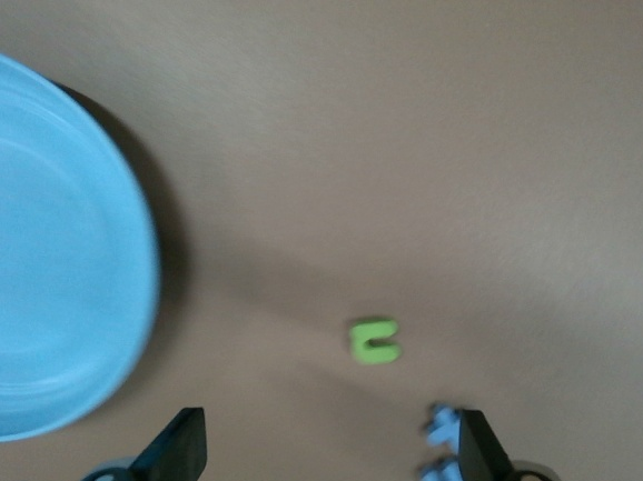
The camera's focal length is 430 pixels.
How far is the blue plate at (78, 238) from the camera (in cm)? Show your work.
Real size ≈ 15.2 cm
Opposite edges: (79, 106), (79, 417)
Size in the image = 417 − 106 = 311 px
Depth = focal length × real size / size in the image = 430 × 15.2 / 311 = 21.0 cm
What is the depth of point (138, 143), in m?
0.221
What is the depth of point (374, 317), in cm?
24.0
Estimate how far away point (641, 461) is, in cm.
26.1
